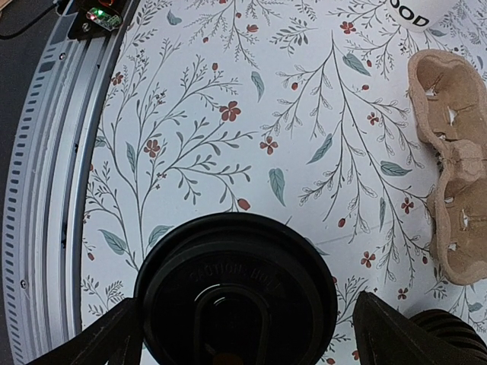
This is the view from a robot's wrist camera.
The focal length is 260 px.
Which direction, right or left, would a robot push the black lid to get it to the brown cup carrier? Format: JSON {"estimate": "right"}
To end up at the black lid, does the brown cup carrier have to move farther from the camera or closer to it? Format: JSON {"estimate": "closer"}
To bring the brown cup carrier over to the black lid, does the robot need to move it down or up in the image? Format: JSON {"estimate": "down"}
